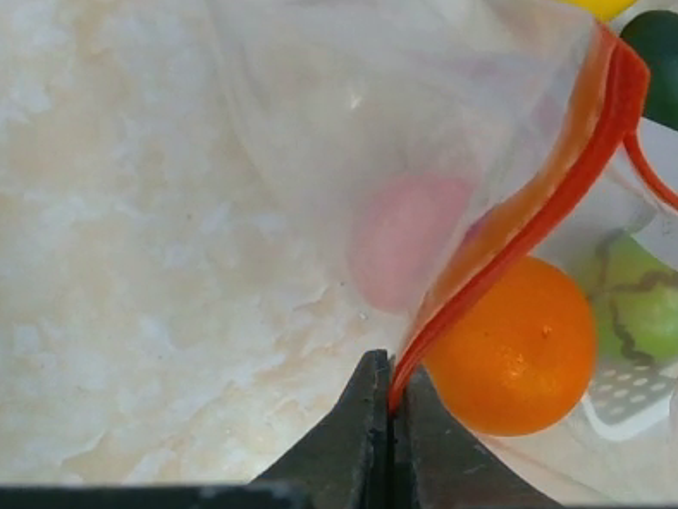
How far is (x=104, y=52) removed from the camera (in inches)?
15.36

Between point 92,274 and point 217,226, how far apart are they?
73 millimetres

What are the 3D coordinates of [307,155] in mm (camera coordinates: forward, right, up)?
(401, -18, 58)

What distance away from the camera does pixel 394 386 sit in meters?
0.120

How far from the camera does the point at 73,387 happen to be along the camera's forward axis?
0.374m

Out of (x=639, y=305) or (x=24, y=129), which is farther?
(x=24, y=129)

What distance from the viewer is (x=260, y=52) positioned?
40.4cm

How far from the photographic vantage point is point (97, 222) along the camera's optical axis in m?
0.383

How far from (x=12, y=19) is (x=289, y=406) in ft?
0.861

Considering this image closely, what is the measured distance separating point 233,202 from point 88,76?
104 millimetres

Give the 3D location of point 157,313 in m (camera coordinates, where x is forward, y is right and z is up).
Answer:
(0.385, -0.101, -0.034)

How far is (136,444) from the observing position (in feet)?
1.239

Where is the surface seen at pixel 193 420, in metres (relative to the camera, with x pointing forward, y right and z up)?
(0.384, -0.082, -0.094)

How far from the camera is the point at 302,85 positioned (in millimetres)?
402

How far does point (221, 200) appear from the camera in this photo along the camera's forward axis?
0.396 meters

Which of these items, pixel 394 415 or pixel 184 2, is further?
pixel 184 2

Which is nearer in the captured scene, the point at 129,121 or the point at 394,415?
the point at 394,415

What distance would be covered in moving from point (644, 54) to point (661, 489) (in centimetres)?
28.2

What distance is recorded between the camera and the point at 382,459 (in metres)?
0.096

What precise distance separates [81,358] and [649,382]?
318 mm

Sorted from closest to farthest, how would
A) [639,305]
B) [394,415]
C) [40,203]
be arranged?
[394,415] < [639,305] < [40,203]

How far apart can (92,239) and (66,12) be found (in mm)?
127

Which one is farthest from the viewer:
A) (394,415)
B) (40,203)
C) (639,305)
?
(40,203)
